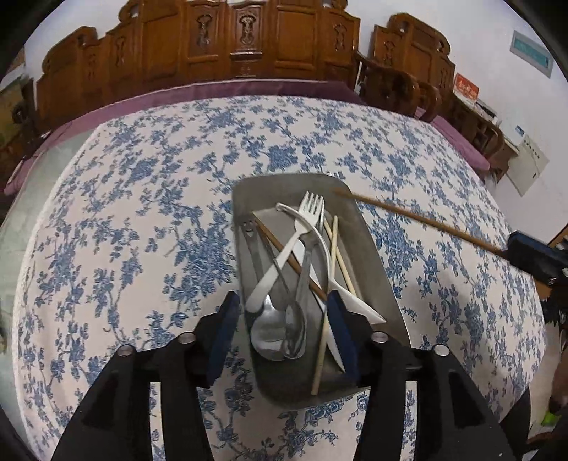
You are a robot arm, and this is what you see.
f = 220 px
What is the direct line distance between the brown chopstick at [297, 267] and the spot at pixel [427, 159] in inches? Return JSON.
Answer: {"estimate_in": 16.9}
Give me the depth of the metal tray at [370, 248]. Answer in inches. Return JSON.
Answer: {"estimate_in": 7.6}
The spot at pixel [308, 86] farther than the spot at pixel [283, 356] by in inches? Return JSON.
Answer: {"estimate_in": 26.6}
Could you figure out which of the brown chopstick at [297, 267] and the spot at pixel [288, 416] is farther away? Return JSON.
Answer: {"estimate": "brown chopstick at [297, 267]"}
